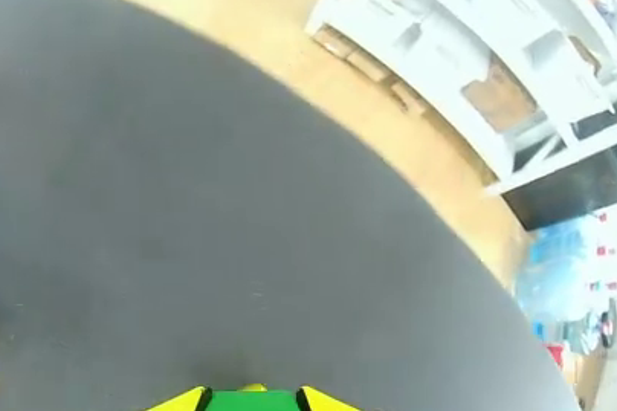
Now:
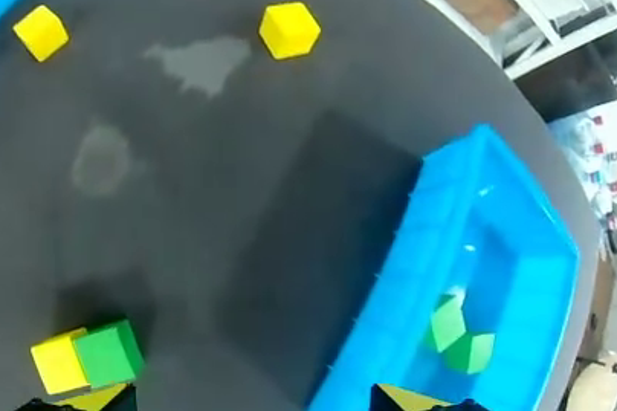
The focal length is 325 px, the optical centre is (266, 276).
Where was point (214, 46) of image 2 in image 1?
out of view
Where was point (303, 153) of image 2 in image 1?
out of view
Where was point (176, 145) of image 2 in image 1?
out of view
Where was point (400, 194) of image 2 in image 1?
out of view
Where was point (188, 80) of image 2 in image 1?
out of view
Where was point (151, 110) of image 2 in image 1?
out of view
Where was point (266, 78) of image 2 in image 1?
out of view
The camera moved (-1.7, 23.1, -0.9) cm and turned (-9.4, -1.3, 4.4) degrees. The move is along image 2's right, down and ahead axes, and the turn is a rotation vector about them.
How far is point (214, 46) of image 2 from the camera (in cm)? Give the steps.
Match in image 1: out of view, so can't triangulate
Estimated depth ≈ 19.0 cm
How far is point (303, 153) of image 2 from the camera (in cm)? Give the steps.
Match in image 1: out of view, so can't triangulate
Estimated depth ≈ 20.3 cm
